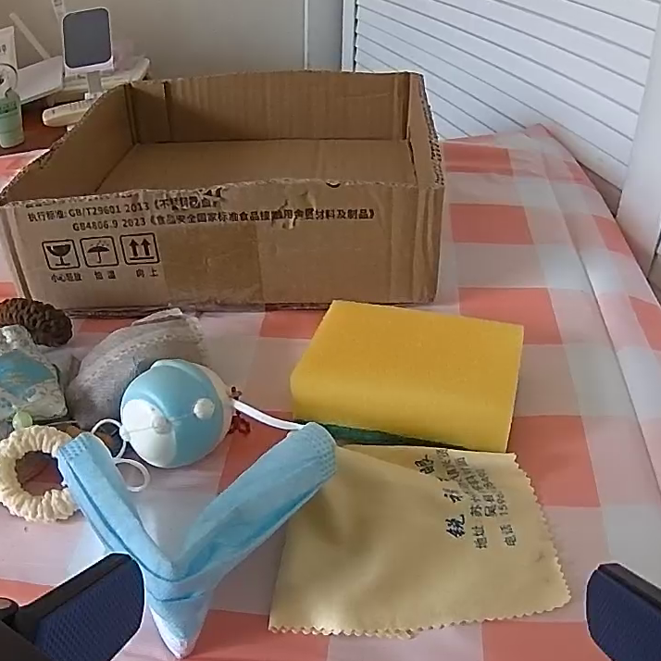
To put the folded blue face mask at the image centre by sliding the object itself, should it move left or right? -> Right.
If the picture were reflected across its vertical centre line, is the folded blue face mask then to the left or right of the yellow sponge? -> Right.
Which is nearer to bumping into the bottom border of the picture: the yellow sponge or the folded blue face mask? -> The folded blue face mask.
